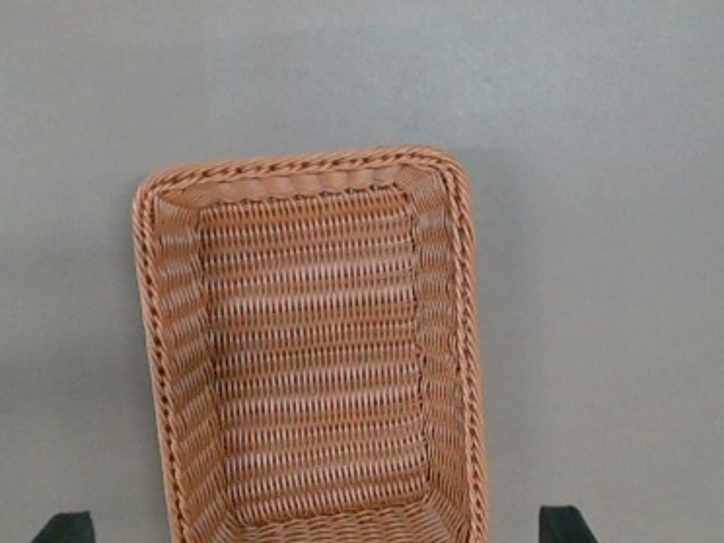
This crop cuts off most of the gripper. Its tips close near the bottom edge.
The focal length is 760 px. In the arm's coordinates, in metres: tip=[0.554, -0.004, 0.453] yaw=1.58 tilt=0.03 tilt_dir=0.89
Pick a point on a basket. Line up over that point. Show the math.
Basket: at (310, 312)
Where the gripper would land: (338, 251)
Error right in the image ≈ -0.024 m
Error up in the image ≈ -0.049 m
Image right, in the arm's axes = (cos(yaw), sin(yaw)) = (cos(1.58), sin(1.58)) = (-0.009, 1.000)
Image up, in the arm's axes = (-sin(yaw), cos(yaw)) = (-1.000, -0.009)
Move = error right × image right + error up × image up = -0.024 × (-0.009, 1.000) + (-0.049) × (-1.000, -0.009) = (0.049, -0.024) m
Goal = tip + move = (0.554, -0.004) + (0.049, -0.024) = (0.603, -0.028) m
Distance to move = √(0.049² + (-0.024)²) = 0.055 m
Lined up before the move (within 0.02 m)? 0.055 ≥ 0.02, so no
